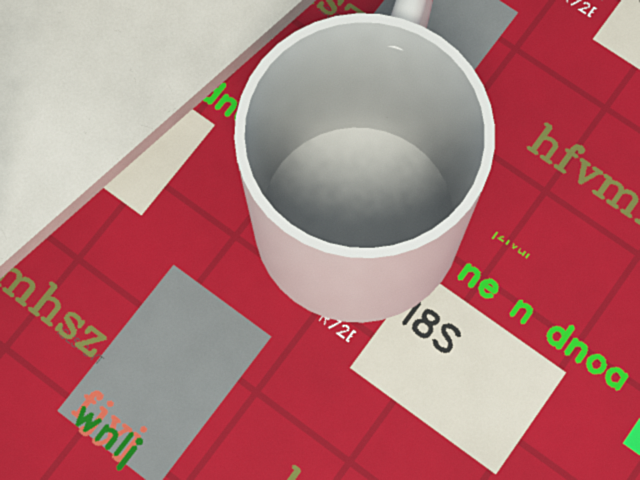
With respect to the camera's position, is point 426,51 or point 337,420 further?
point 337,420

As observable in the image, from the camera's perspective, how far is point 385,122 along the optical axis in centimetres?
44.2

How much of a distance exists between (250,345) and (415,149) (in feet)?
0.321

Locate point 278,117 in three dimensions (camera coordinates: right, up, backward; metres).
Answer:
(-0.014, 0.042, -0.405)

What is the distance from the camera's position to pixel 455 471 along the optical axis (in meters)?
0.421

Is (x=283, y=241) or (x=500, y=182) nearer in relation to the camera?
(x=283, y=241)

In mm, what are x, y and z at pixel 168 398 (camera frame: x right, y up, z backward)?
(-55, -58, -429)

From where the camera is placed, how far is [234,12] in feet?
1.504

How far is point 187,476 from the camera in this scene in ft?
1.382

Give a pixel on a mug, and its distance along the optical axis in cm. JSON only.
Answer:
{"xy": [363, 160], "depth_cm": 44.8}

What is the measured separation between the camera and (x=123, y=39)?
456 millimetres

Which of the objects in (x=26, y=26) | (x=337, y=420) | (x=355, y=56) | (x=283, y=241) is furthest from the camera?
(x=26, y=26)

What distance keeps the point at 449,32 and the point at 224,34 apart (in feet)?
0.293

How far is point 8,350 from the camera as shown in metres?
0.434

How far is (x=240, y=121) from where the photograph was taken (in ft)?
1.166

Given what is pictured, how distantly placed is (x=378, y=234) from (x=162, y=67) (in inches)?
4.16

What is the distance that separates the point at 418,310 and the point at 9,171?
6.39 inches

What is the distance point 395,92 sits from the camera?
1.352 ft
